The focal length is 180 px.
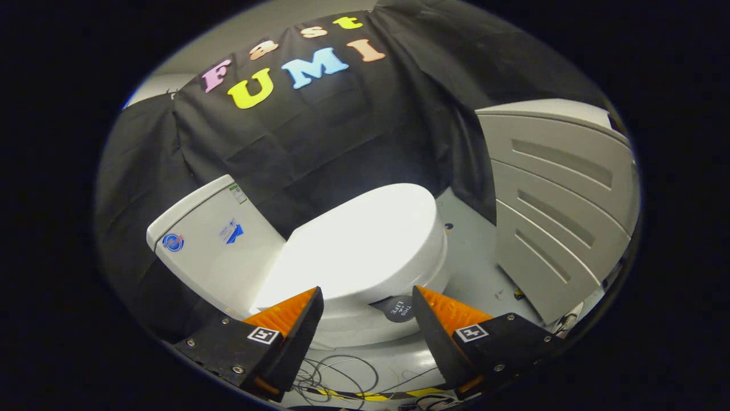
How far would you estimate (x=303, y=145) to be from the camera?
3.229 ft

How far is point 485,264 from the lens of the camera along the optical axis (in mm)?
631

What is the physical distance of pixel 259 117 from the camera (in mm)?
861

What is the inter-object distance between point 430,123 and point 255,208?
3.678ft

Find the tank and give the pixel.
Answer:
(214, 245)

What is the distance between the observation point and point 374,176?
1.129 meters

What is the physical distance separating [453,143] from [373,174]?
1.904 ft

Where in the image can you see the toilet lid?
[359, 245]

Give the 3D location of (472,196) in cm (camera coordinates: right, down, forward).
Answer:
(67.6, -8.8, 108.1)

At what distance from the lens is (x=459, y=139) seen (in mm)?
978

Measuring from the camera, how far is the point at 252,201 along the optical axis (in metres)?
1.034

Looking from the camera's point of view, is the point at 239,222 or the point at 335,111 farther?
the point at 335,111

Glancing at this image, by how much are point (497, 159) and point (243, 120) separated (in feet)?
4.352

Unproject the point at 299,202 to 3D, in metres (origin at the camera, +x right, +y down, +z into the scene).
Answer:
(-0.453, -0.039, 1.111)

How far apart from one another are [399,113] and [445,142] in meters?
0.376

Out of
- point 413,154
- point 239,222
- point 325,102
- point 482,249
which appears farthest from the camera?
point 413,154

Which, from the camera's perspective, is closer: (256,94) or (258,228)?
(258,228)

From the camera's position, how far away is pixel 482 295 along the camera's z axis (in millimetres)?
506

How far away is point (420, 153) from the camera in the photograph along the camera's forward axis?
112.7cm
